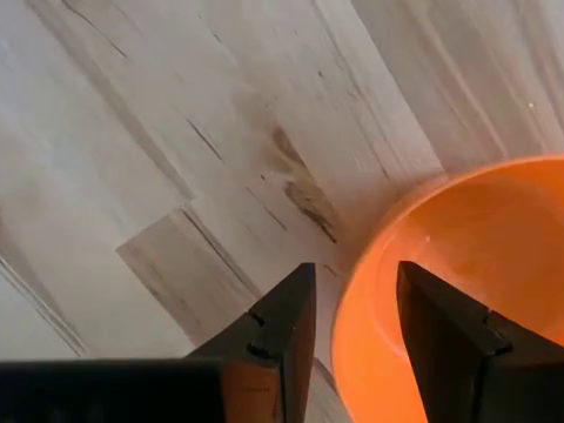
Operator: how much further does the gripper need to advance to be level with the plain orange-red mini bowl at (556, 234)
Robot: 4.4 cm
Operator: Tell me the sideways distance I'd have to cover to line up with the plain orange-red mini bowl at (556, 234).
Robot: Right: 8.3 cm
